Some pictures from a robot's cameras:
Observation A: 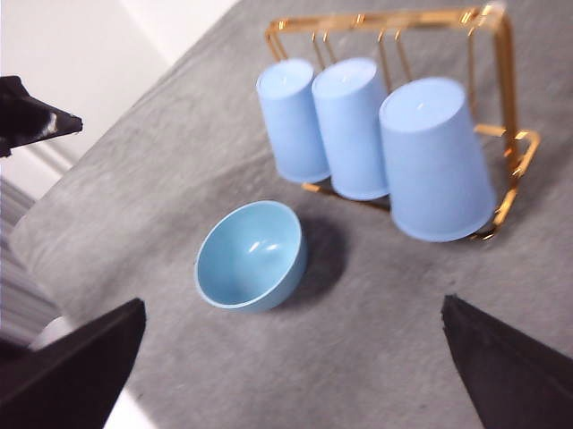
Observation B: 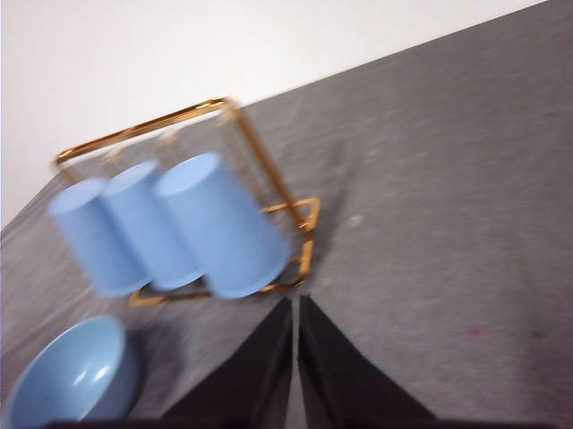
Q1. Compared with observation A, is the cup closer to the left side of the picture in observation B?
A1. yes

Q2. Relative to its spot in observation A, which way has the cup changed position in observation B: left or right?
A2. left

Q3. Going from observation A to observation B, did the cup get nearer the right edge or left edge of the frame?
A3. left edge

